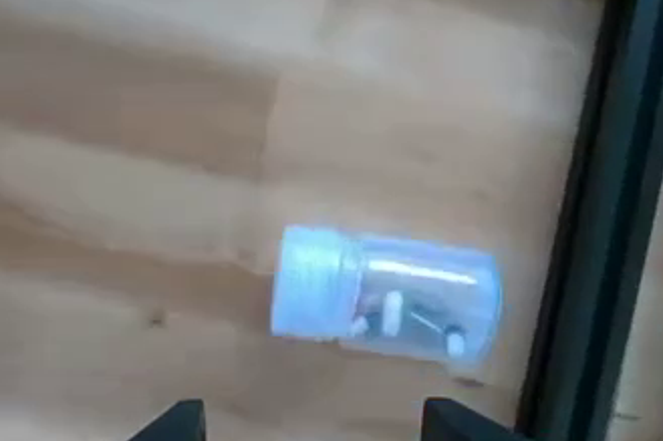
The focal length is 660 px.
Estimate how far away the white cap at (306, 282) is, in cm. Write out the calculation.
Physical span: about 2.3 cm
Edges: (277, 279), (357, 289)
Span in pixels = sqrt((357 - 277)^2 + (289 - 279)^2) = 81 px
Depth = focal length * physical span / span in pixels = 660 * 2.3 / 81 = 18.7 cm
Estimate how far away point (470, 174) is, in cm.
21.6
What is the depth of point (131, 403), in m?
0.21
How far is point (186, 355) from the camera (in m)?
0.21
